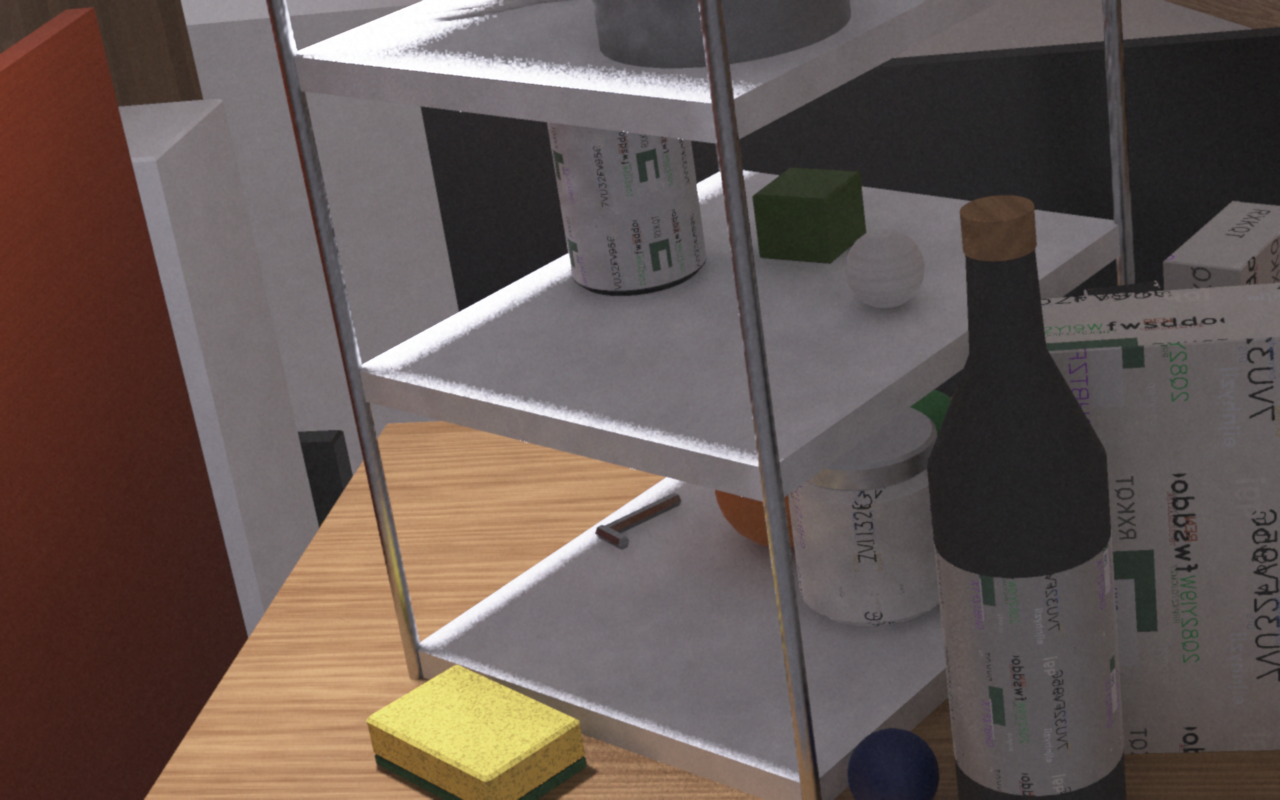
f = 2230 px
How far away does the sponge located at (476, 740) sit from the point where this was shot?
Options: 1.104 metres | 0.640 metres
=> 1.104 metres
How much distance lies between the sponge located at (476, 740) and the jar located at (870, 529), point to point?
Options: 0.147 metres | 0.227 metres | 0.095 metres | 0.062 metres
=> 0.227 metres
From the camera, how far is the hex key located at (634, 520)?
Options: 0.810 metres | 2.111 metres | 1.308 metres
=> 1.308 metres
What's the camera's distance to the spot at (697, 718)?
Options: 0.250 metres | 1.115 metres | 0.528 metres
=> 1.115 metres
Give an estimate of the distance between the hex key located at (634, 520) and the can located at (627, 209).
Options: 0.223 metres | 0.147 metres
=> 0.223 metres
